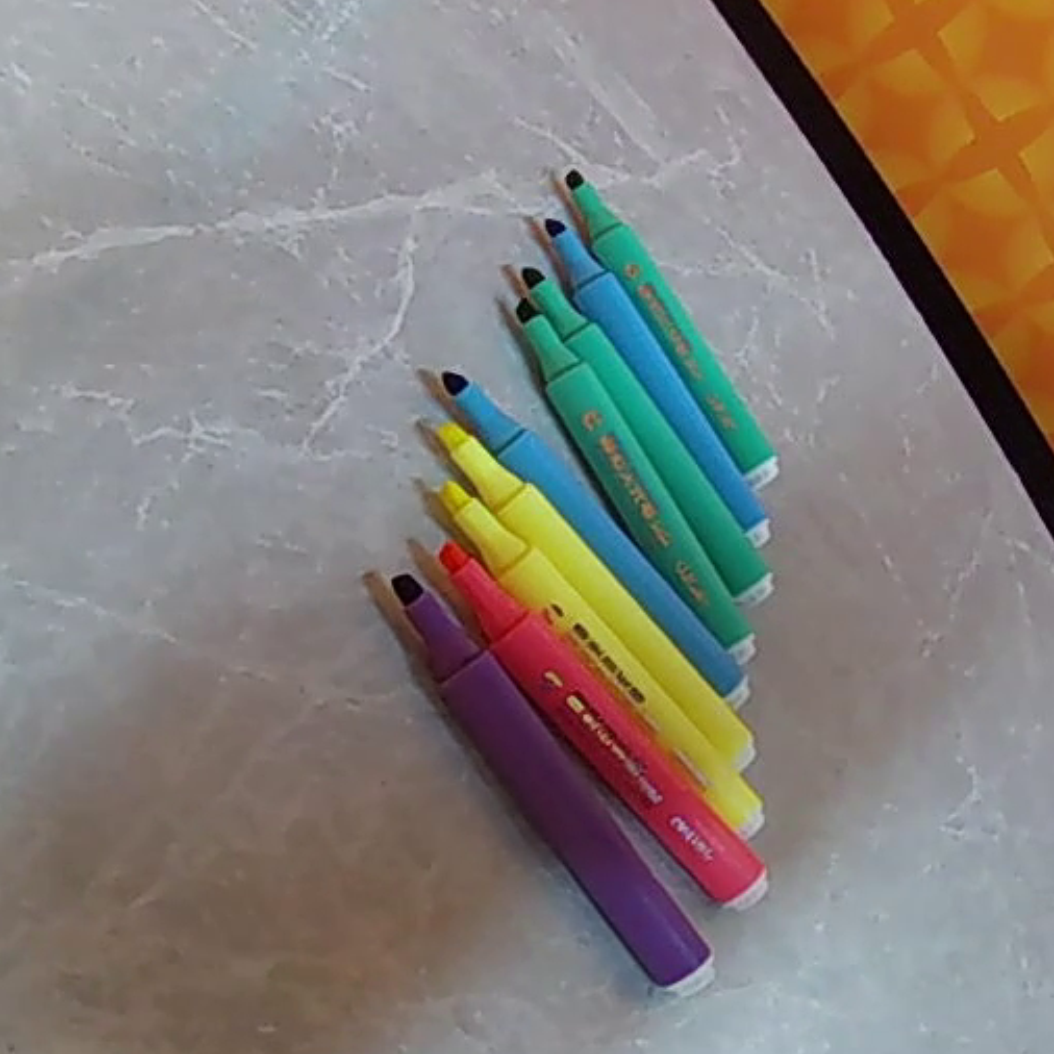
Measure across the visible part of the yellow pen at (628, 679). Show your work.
Real size ≈ 12.3 cm
Edges: (444, 486), (762, 819)
Apparent size = √((762 − 444)² + (819 − 486)²) = 460 px
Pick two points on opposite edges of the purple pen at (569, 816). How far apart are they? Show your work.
Real size ≈ 12.6 cm
Edges: (392, 578), (699, 991)
Apparent size = √((699 − 392)² + (991 − 578)²) = 515 px
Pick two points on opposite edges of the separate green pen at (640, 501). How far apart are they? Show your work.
Real size ≈ 11.6 cm
Edges: (522, 303), (728, 646)
Apparent size = √((728 − 522)² + (646 − 303)²) = 400 px
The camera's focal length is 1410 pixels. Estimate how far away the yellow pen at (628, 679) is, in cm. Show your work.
Depth = focal length × real size ÷ apparent size = 1410 × 12.3 ÷ 460 = 37.7 cm
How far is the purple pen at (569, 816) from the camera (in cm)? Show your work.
Depth = focal length × real size ÷ apparent size = 1410 × 12.6 ÷ 515 = 34.5 cm
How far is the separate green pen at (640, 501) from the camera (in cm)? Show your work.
Depth = focal length × real size ÷ apparent size = 1410 × 11.6 ÷ 400 = 40.9 cm
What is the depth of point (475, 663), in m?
0.325
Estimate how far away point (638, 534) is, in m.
0.397
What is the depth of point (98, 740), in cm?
25.8
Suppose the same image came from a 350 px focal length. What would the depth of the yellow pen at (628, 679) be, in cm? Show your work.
Depth = focal length × real size ÷ apparent size = 350 × 12.3 ÷ 460 = 9.4 cm
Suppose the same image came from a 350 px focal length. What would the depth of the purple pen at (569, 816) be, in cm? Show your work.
Depth = focal length × real size ÷ apparent size = 350 × 12.6 ÷ 515 = 8.6 cm
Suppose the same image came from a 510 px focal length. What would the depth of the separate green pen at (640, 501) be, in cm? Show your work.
Depth = focal length × real size ÷ apparent size = 510 × 11.6 ÷ 400 = 14.8 cm
